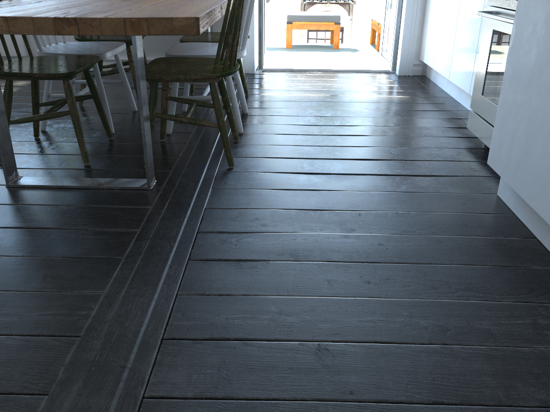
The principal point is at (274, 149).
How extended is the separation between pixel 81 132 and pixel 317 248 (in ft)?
4.18

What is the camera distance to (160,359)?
1.14 metres

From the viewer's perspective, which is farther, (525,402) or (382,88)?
(382,88)

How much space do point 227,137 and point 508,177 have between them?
117cm

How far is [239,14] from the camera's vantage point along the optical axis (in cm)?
207

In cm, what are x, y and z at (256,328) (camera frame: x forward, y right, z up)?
(124, -5, -47)

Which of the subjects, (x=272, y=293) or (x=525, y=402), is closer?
(x=525, y=402)

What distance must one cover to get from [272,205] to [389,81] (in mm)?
2380

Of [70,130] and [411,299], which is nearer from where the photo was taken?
[411,299]

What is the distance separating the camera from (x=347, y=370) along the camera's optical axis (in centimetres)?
111

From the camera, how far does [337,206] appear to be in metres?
1.87

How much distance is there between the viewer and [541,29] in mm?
1535

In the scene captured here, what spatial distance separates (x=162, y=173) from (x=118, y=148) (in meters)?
0.42

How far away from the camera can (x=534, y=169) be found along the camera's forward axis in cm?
156

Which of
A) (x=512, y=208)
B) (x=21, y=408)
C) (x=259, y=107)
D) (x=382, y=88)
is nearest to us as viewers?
(x=21, y=408)

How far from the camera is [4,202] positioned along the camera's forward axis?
6.14ft

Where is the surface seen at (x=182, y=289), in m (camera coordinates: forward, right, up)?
(1.38, -0.27, -0.41)

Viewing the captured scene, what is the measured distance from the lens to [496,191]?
2.01 m

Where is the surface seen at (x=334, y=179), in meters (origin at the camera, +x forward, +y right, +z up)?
(2.11, 0.26, -0.14)

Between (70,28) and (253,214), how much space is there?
94 cm

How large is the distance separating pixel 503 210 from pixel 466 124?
1.11m

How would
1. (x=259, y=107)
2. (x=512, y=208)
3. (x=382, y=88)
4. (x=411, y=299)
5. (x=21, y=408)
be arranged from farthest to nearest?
(x=382, y=88) → (x=259, y=107) → (x=512, y=208) → (x=411, y=299) → (x=21, y=408)

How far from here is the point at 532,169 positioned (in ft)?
5.17
